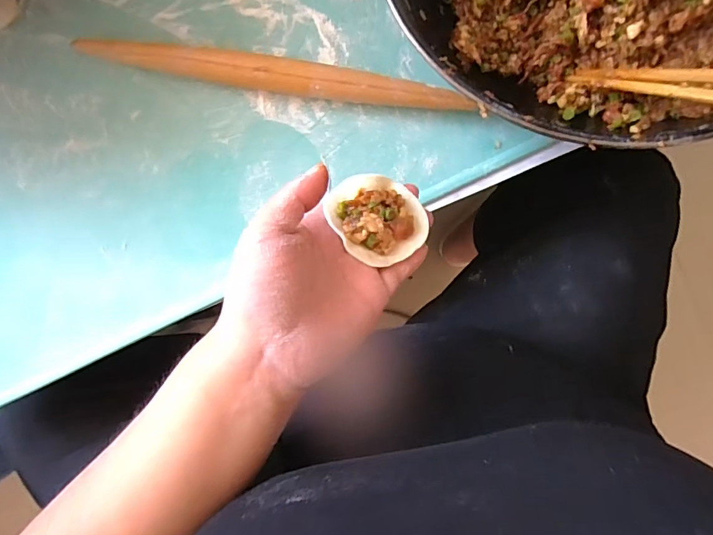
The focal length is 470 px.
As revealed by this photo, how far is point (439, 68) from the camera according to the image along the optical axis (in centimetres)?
29.8

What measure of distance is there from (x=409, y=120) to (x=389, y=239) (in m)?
0.152

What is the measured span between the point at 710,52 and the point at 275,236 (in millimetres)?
323

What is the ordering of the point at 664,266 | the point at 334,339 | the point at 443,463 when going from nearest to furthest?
1. the point at 443,463
2. the point at 334,339
3. the point at 664,266

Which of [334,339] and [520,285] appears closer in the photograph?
[334,339]

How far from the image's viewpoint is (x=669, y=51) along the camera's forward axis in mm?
336

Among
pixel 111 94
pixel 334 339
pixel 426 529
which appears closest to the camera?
pixel 426 529

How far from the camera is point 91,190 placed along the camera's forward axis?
0.396 m

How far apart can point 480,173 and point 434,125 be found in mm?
55

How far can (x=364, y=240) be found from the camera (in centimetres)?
28.1

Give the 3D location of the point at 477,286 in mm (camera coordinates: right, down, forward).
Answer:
(118, 19, 458)

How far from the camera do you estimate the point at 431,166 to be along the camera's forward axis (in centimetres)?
39.0

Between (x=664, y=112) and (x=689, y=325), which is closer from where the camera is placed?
(x=664, y=112)

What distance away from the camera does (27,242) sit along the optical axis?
391mm

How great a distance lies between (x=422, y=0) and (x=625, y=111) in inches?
6.80

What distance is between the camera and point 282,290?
227 millimetres

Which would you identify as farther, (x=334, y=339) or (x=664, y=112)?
(x=664, y=112)

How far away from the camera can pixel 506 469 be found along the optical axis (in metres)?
0.199

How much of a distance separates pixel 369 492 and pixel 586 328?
11.36 inches

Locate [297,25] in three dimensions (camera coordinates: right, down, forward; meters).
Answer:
(-0.049, -0.201, 0.398)

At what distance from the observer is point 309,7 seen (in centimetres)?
39.9

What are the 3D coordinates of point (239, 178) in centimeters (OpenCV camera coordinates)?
(-9.6, -7.3, 39.0)

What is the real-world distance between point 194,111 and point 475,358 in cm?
29.8
